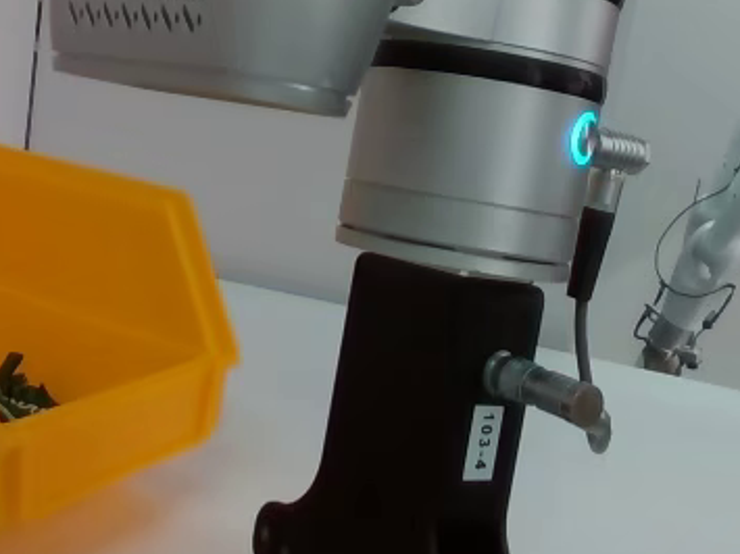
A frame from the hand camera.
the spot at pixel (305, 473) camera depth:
55 cm
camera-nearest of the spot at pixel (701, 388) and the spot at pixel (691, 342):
the spot at pixel (701, 388)
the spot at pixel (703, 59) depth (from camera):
219 cm
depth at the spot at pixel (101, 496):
50 cm
